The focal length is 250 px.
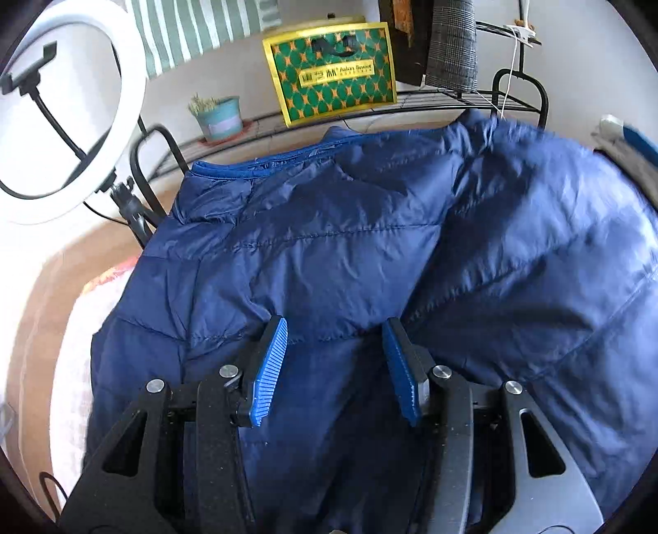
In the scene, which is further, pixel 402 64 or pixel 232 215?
pixel 402 64

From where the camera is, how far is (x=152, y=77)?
1.404 ft

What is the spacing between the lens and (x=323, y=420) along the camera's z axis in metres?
0.09

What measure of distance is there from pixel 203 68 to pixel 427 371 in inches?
36.69

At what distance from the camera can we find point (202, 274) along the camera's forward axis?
138mm

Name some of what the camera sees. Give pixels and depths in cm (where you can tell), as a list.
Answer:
- teal plant pot (220, 117): 56.7 cm
- tripod (133, 209): 22.6 cm
- black wire rack (452, 103)
- large navy quilted jacket (350, 247): 12.2 cm

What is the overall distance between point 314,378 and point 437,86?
682 mm

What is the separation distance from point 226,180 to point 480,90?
1.28 metres

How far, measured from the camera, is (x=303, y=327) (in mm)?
116

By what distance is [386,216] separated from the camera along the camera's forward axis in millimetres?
125

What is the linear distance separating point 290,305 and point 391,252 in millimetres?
54

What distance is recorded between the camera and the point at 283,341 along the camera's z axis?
0.355ft

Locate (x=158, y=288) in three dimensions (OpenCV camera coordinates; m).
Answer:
(-0.111, 0.018, 0.137)

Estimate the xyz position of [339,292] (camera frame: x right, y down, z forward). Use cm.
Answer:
(0.4, 1.4, 11.4)

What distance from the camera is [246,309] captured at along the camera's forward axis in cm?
12.0

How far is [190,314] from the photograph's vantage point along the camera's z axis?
12.3 cm

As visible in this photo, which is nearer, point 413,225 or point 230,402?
point 230,402

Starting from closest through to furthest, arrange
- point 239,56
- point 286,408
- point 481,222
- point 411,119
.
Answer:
point 286,408
point 481,222
point 239,56
point 411,119
